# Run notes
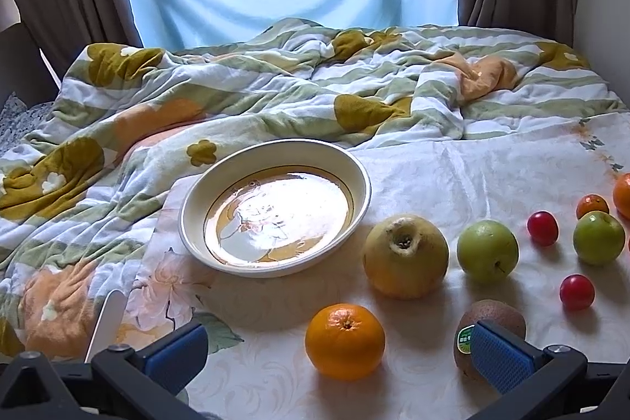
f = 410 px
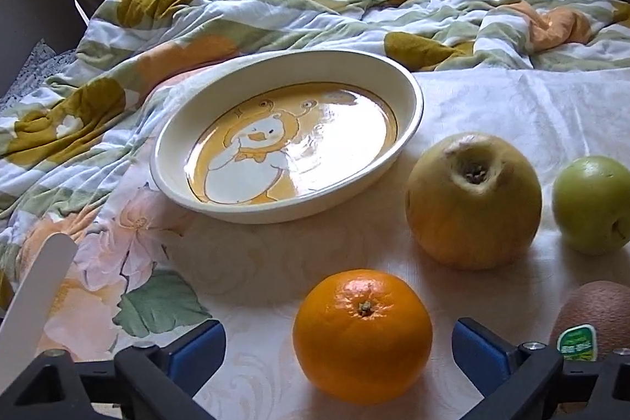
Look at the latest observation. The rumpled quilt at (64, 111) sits 0.767 metres from the camera.
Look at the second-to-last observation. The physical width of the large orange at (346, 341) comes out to 0.057 metres.
